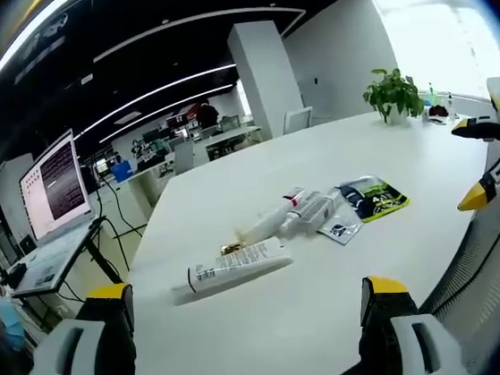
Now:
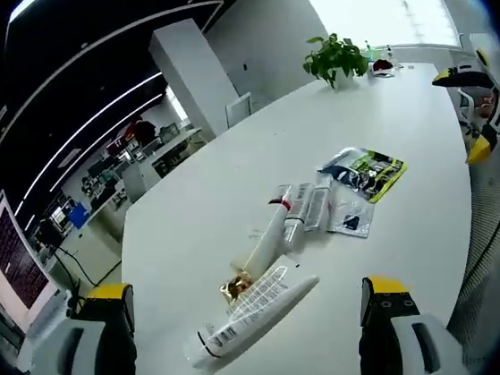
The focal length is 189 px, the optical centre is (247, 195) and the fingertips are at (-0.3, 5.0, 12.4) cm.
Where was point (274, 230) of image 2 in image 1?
[276, 217]
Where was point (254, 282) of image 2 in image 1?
[245, 247]
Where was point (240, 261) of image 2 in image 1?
[240, 228]
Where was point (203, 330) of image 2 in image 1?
[193, 267]
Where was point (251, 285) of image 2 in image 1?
[242, 248]
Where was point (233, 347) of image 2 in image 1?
[210, 286]
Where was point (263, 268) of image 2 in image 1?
[257, 240]
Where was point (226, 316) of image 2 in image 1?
[215, 261]
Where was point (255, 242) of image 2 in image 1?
[258, 219]
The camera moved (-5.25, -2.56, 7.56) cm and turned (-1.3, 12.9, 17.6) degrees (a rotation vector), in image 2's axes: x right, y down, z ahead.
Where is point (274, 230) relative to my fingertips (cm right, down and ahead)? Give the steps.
In image 1: (276, 217)
Lens distortion: small
With the camera's turn undone = (276, 217) rotated by (1.3, -12.9, -17.6) degrees = (238, 209)
Parallax in x = 238 - 274 = -36 px
Pixels from centre = 238 - 247 = -9 px
Depth = (focal length × move right - pixels from centre × move ahead) / parallax = (189 × (-5.25) - (-9) × 7.56) / (-36) = (-992.25 - (-68.04)) / (-36) = -924.21 / (-36) = 25.7 cm
Right of the camera ≈ 3.7 cm
Down from the camera ≈ 5.0 cm
Offset = (right, down, depth) - fingertips = (3.7, 5.0, 25.7) - (-0.3, 5.0, 12.4) = (4.0, 0.0, 13.3) cm
Between the fingers? no
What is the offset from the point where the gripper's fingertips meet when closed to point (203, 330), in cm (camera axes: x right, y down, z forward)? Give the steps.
In image 1: (193, 267)
Lens distortion: too large to triangulate
Estimated depth ≈ 18.2 cm
Right of the camera ≈ -5.4 cm
Down from the camera ≈ 16.5 cm
Offset = (right, down, depth) - fingertips = (-5.4, 16.5, 18.2) - (-0.3, 5.0, 12.4) = (-5.1, 11.5, 5.8) cm
Between the fingers? no
